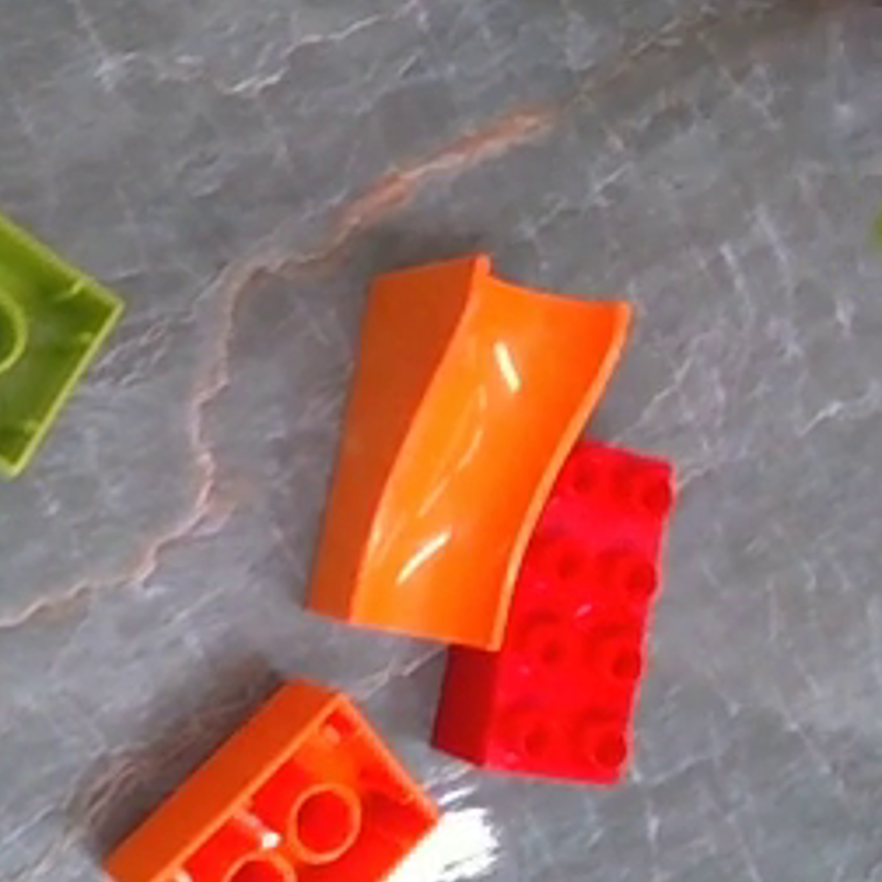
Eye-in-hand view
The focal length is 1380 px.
Q1. What gripper opening do I need for the curved orange lego at (481, 376) in cm? Return JSON.
A1. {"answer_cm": 3.8}

Q2. Let me know the length of the curved orange lego at (481, 376). Give it in cm. Return JSON.
A2. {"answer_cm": 6.4}

Q3. How far is the curved orange lego at (481, 376) from where the picture was taken in cm? Return JSON.
A3. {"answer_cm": 23.5}

